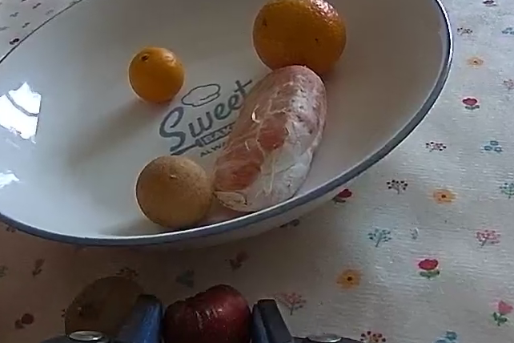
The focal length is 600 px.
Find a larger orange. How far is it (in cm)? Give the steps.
Location: (299, 33)
Edges: (253, 25), (346, 39)
Span in the image = sqrt((346 - 253)**2 + (39 - 25)**2) = 94 px
Physical span ~ 4.1 cm
Distance from the camera = focal length * physical span / span in the image = 600 * 4.1 / 94 = 26.2 cm
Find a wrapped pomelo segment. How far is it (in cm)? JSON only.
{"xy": [274, 139], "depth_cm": 20.1}
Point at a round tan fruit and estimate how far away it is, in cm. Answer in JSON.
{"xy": [174, 191], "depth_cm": 19.8}
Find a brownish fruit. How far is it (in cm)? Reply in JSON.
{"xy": [106, 300], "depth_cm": 16.3}
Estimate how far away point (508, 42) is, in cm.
25.5
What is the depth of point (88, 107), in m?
0.286
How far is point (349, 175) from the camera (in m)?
0.164
